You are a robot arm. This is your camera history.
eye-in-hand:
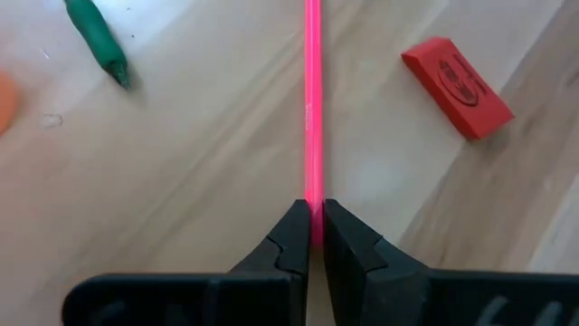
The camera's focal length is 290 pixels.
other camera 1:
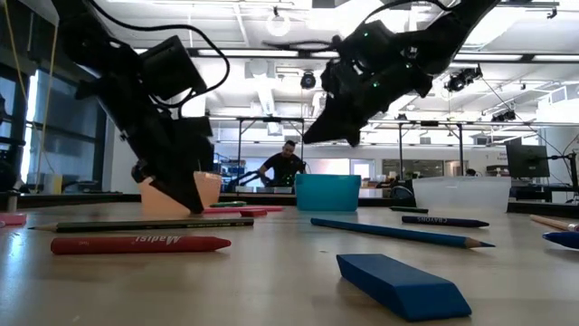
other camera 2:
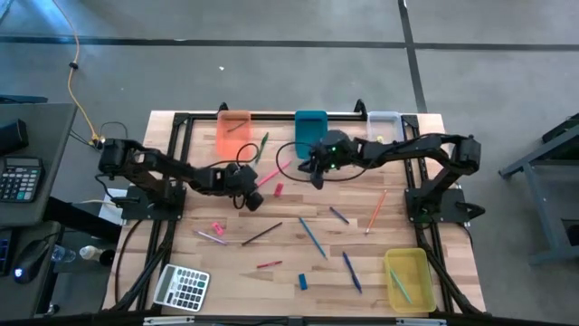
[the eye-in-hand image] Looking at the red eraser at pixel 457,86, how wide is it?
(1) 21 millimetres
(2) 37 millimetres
1
